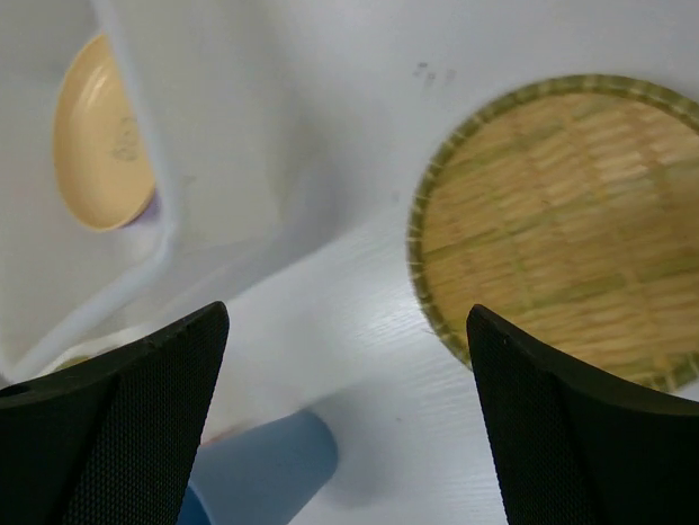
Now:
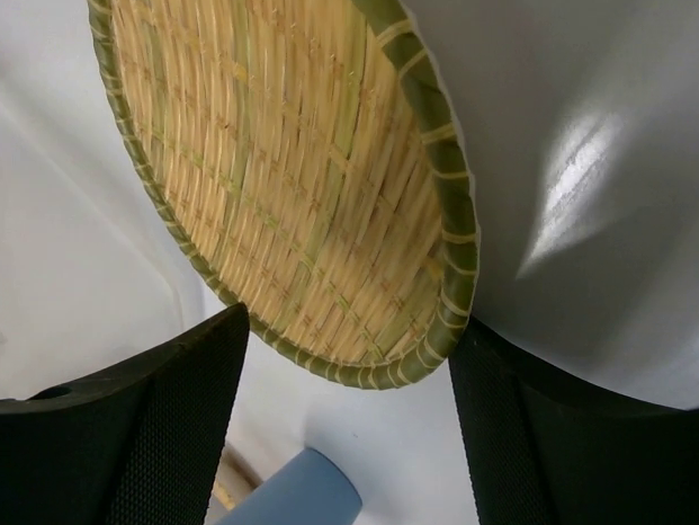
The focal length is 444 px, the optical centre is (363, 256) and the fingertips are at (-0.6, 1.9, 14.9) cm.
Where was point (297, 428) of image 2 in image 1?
[314, 395]
